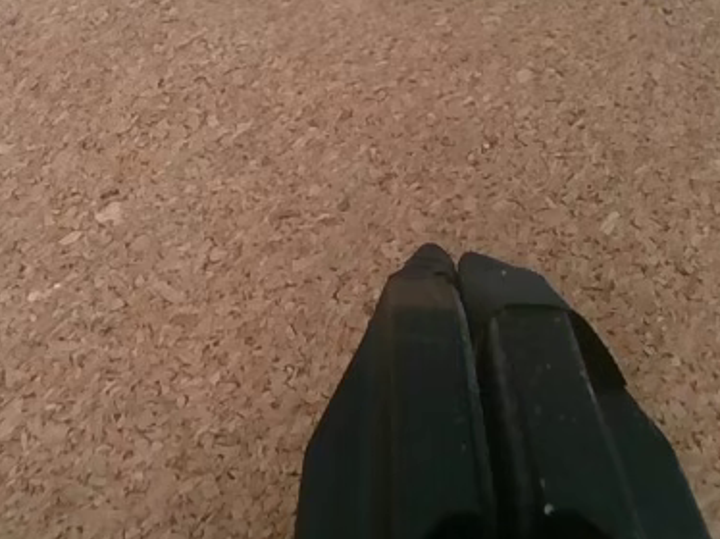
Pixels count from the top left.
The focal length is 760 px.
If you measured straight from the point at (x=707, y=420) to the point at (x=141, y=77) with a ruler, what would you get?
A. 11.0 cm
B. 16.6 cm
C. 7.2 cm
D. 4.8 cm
A. 11.0 cm
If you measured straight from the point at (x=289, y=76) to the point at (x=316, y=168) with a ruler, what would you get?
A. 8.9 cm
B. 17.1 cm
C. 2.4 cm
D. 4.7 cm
C. 2.4 cm
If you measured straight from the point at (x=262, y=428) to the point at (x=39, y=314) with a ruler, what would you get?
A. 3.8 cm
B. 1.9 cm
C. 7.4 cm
A. 3.8 cm
